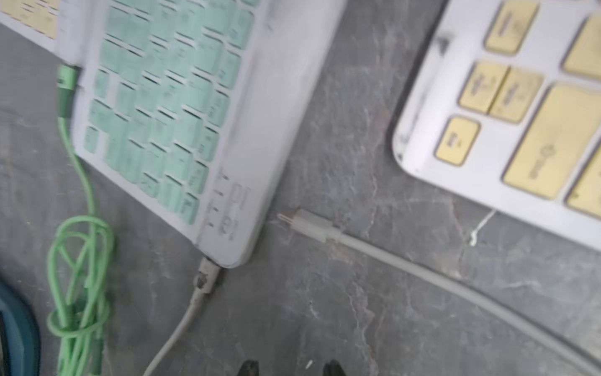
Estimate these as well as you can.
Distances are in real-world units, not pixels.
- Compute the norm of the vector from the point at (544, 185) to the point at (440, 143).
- The point at (544, 185) and the point at (440, 143) are 31 millimeters apart.
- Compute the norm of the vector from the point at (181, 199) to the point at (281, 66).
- The point at (181, 199) and the point at (281, 66) are 81 millimeters apart.
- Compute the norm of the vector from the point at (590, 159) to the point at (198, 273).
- The point at (590, 159) and the point at (198, 273) are 161 millimeters apart.
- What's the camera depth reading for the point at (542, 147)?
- The scene depth at the point at (542, 147) is 86 millimeters.
